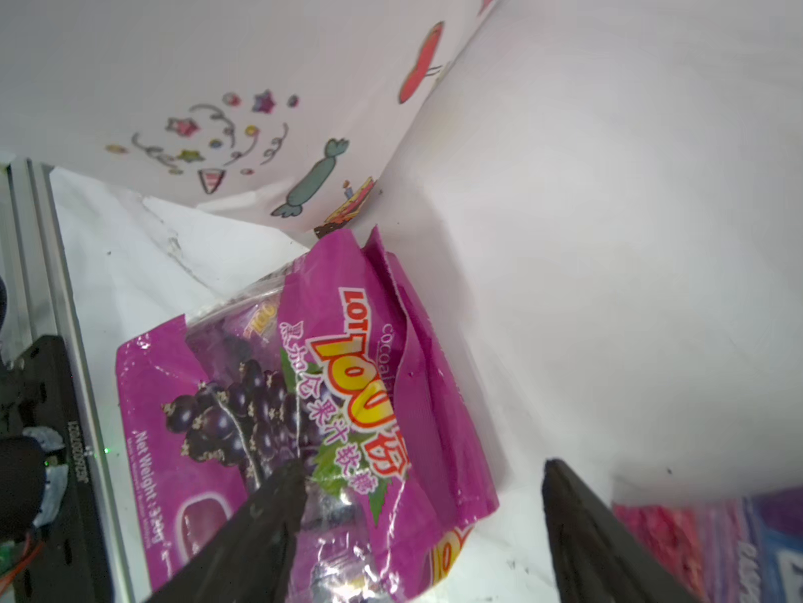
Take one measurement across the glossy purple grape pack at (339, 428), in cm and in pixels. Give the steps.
Real span ≈ 14.1 cm
Endpoints: (138, 512), (454, 381)
Apparent span = √((454 - 138)² + (512 - 381)²) = 342 px
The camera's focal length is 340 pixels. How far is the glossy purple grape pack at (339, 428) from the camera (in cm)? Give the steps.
Distance from the camera = focal length × real span / apparent span = 340 × 14.1 / 342 = 14.0 cm
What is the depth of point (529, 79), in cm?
19.7
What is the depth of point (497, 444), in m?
0.165
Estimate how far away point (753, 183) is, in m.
0.154
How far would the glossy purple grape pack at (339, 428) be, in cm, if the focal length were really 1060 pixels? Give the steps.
Distance from the camera = focal length × real span / apparent span = 1060 × 14.1 / 342 = 43.7 cm
